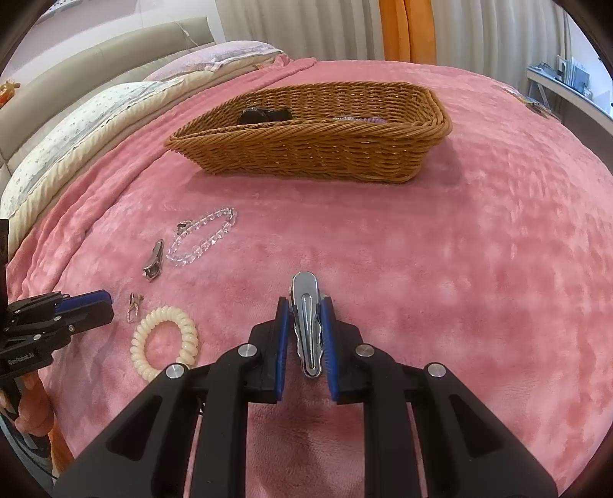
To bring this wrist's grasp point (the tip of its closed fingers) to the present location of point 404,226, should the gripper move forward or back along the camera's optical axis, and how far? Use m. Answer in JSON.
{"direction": "forward", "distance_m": 0.023}

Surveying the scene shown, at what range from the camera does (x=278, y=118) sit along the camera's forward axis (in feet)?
0.747

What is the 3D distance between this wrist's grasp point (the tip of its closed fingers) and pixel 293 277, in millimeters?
24

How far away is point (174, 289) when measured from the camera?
5.92 inches

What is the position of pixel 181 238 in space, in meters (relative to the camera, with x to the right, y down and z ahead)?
(-0.110, -0.010, 0.188)

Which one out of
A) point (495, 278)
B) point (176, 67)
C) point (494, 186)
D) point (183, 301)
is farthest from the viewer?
point (176, 67)

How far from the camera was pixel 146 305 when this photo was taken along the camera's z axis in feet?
0.473

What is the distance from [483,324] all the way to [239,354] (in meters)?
0.123

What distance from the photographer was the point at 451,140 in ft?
0.747

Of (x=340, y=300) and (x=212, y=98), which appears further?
(x=212, y=98)

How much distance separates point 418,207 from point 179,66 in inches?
41.64

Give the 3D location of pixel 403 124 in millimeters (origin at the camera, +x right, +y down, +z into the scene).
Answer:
(64, -82, 130)

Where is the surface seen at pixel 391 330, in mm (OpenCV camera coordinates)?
(43, 41, 109)

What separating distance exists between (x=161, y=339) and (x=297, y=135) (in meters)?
0.168

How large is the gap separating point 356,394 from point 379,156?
6.04 inches

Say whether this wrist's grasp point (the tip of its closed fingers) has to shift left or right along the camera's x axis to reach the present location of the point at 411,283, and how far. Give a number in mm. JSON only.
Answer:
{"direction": "right", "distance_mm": 59}

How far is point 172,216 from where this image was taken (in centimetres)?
21.4

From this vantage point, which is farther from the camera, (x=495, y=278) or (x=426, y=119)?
(x=426, y=119)

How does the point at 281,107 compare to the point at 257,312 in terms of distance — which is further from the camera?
the point at 281,107

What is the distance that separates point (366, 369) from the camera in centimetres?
7.1

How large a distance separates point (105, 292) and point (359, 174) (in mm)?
245

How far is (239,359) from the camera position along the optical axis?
0.073 meters

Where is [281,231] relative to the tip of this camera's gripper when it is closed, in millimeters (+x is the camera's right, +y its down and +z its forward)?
(-19, -49, 40)

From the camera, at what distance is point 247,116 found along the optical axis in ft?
0.737

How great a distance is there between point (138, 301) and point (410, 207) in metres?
0.222

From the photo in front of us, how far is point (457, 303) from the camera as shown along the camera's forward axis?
110 millimetres

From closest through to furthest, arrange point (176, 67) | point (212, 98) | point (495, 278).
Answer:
point (495, 278) < point (212, 98) < point (176, 67)
